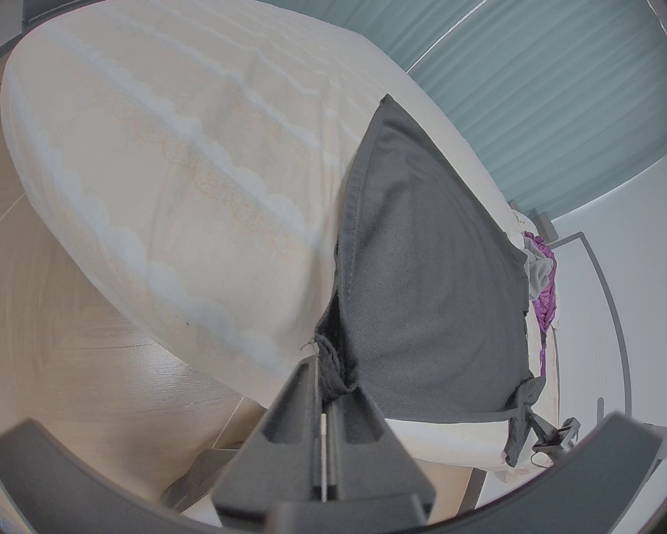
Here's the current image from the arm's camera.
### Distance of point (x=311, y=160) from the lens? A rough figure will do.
0.16 metres

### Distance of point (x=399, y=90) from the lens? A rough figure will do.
0.48 metres

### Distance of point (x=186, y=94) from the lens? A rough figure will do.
0.10 metres

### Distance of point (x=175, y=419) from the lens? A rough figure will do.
0.33 metres

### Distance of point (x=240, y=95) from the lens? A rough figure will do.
0.13 metres

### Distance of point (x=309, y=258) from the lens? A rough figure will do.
0.13 metres

